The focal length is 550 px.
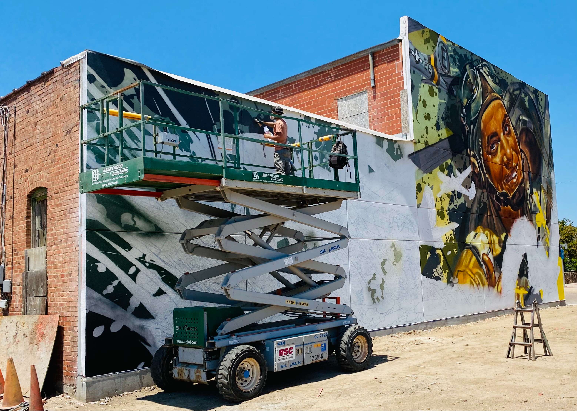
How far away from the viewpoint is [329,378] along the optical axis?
33.0 feet

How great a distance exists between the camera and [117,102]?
9.73m

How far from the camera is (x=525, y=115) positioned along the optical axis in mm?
23578

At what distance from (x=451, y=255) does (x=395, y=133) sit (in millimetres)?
4348

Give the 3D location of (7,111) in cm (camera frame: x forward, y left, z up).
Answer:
(1202, 608, 203)

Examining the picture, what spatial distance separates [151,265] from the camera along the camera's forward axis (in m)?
10.3

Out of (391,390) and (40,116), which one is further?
(40,116)

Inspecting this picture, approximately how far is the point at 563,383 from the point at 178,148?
7.97 m

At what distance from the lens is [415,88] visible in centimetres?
1759

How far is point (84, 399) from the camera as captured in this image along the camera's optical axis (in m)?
9.05

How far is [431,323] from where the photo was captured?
16.6 m

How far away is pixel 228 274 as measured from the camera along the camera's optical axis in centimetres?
888

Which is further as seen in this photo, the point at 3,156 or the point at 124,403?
the point at 3,156

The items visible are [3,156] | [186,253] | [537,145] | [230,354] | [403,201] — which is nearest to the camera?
[230,354]

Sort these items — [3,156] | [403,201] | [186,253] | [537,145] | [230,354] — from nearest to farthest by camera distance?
[230,354] → [186,253] → [3,156] → [403,201] → [537,145]

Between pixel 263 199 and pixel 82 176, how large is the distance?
10.8 ft

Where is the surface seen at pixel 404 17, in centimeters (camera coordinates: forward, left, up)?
(1764, -369, 599)

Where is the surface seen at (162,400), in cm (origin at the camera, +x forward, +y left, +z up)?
(896, 204, -315)

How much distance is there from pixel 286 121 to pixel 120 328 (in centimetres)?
644

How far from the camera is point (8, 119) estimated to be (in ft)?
39.5

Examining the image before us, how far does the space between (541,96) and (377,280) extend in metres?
15.3

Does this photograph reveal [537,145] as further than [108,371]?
Yes

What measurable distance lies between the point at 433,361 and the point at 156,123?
23.9 feet
